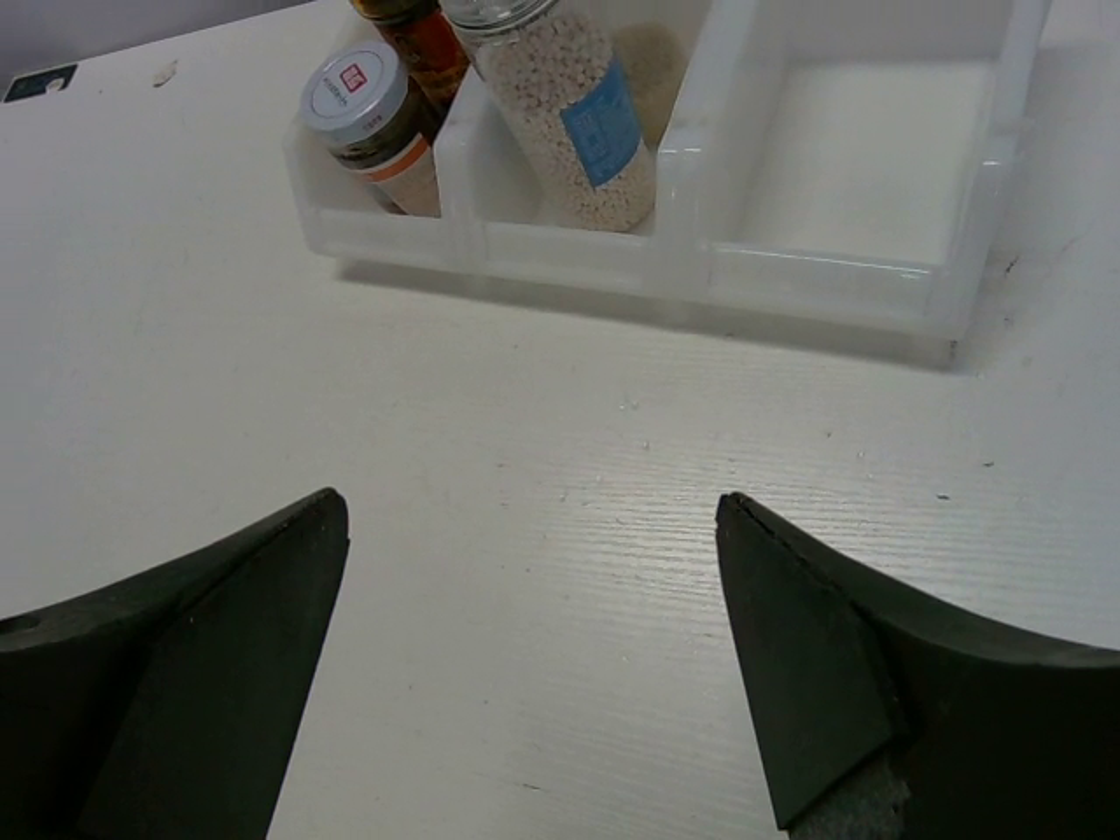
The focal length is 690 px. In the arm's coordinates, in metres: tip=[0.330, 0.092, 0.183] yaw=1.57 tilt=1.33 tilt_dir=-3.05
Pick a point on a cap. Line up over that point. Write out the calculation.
Cap: pixel (359, 88)
Where the gripper would land: (687, 624)
Error right in the picture ≈ -0.131 m
Error up in the picture ≈ 0.259 m
Picture right, in the arm's axes = (cos(yaw), sin(yaw)) = (cos(1.57), sin(1.57)) = (0.001, 1.000)
Picture up, in the arm's axes = (-sin(yaw), cos(yaw)) = (-1.000, 0.001)
Move = error right × picture right + error up × picture up = -0.131 × (0.001, 1.000) + 0.259 × (-1.000, 0.001) = (-0.259, -0.131) m
New position = tip + move = (0.330, 0.092) + (-0.259, -0.131) = (0.071, -0.039) m
Length of the move = √((-0.259)² + (-0.131)²) = 0.290 m
Lined up before the move (within 0.02 m)? 0.290 ≥ 0.02, so no
